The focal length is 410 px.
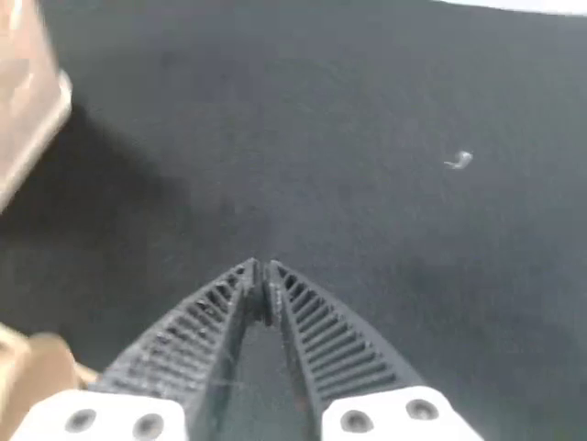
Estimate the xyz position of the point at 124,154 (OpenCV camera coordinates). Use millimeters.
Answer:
(-129, -48, 299)

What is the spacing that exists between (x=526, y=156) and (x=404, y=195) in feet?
0.366

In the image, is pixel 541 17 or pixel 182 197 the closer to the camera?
pixel 182 197

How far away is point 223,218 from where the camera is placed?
11.25 inches

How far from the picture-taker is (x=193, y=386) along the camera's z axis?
8.6cm

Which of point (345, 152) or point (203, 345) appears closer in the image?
point (203, 345)

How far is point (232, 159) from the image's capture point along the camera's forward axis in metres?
0.306

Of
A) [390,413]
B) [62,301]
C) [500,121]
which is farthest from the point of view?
[500,121]

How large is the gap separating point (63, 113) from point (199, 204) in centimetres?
12.7

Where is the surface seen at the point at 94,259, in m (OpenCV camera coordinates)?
(-0.134, 0.025, 0.266)

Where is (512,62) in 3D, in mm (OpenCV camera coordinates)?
(190, -144, 378)

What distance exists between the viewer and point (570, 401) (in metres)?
0.255

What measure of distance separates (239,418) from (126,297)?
101 millimetres

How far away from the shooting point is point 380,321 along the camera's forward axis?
0.266 metres

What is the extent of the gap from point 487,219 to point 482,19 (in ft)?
0.708

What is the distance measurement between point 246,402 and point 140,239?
12.4 centimetres

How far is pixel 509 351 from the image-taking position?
265 millimetres

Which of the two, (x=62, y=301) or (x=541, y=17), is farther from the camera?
(x=541, y=17)

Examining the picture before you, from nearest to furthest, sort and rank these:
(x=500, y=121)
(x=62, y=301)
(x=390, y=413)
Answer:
(x=390, y=413)
(x=62, y=301)
(x=500, y=121)

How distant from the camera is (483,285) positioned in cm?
28.3

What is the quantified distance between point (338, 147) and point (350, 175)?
0.026 metres

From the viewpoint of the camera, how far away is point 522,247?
11.73 inches

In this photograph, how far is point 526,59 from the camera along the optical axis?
0.380 m
